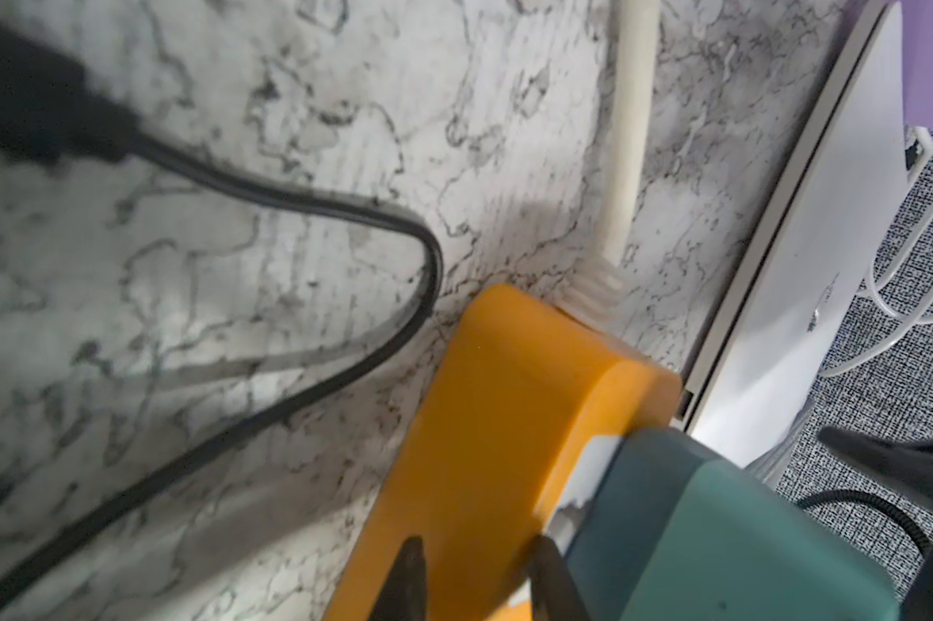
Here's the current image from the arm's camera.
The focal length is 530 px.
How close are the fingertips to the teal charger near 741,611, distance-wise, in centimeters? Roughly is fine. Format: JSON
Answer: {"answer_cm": 5}
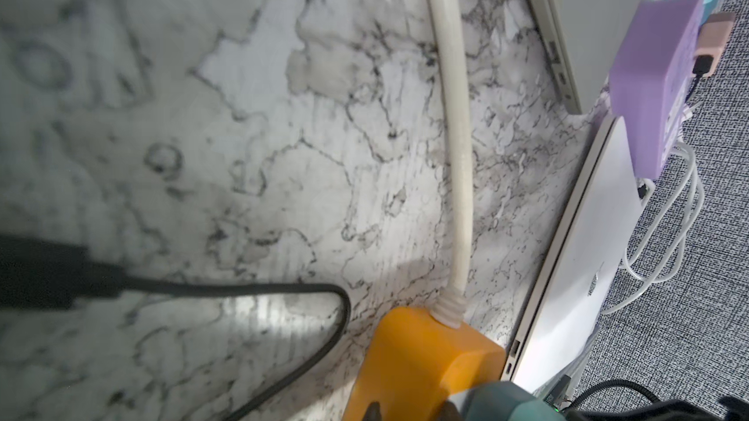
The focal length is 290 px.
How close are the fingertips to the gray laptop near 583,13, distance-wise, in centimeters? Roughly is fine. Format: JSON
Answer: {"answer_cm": 15}
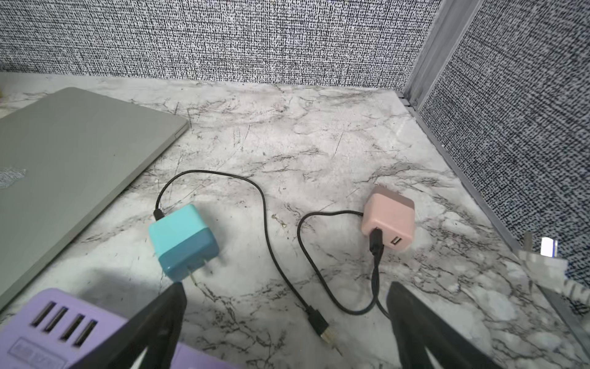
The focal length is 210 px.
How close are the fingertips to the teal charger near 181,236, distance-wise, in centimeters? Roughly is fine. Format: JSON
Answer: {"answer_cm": 11}
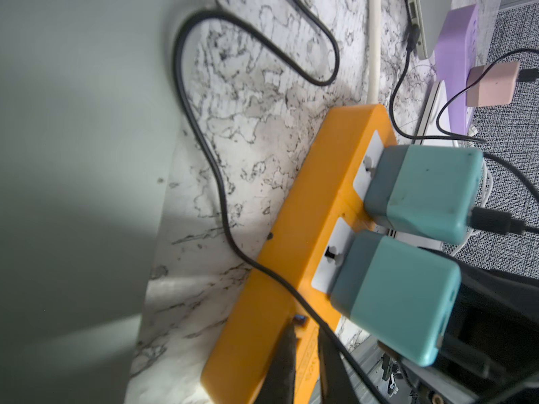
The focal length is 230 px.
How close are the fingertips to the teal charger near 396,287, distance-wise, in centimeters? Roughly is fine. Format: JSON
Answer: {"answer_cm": 4}
